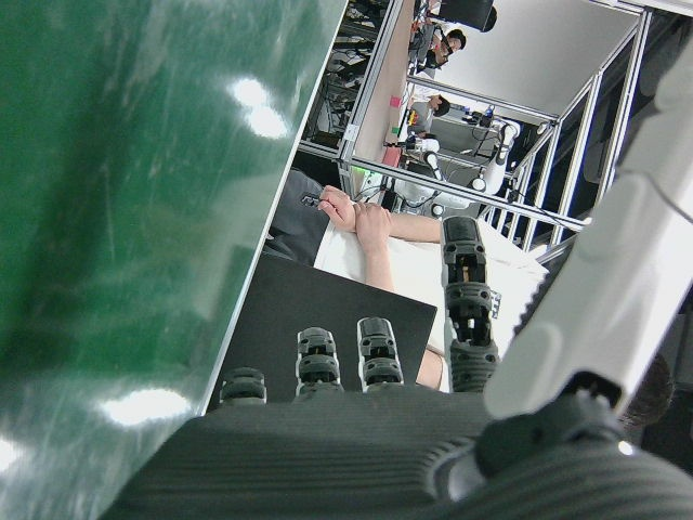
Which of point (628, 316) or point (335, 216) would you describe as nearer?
point (628, 316)

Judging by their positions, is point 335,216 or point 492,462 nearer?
point 492,462

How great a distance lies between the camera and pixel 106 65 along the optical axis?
0.114 meters

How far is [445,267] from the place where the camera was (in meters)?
0.198

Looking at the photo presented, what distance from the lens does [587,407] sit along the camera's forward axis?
0.235 ft

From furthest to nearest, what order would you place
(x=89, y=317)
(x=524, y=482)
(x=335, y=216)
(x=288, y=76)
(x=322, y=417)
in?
(x=335, y=216) → (x=288, y=76) → (x=89, y=317) → (x=322, y=417) → (x=524, y=482)

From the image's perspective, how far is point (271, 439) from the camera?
93 millimetres

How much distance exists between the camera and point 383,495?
7.7cm

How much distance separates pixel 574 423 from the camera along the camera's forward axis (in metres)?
0.071

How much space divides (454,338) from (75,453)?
132 mm

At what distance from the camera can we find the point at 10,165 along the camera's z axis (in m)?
0.097

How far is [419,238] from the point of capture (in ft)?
4.080

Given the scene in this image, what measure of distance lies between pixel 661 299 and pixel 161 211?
13.8 centimetres

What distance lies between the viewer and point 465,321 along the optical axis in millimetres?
187

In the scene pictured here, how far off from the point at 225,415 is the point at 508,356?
0.194 ft

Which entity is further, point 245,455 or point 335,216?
point 335,216

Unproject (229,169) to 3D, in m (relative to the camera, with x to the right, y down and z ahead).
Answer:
(-0.048, -0.038, 0.202)

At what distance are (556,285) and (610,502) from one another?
0.104ft

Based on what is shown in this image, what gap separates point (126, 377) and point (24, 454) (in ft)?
0.146

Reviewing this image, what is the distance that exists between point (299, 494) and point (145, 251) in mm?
105

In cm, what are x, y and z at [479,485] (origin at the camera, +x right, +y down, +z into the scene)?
(2.0, 3.4, 7.8)

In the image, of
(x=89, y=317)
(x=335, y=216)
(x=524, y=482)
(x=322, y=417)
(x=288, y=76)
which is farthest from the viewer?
(x=335, y=216)

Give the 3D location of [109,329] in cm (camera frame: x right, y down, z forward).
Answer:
(-7.2, 2.0, 15.2)
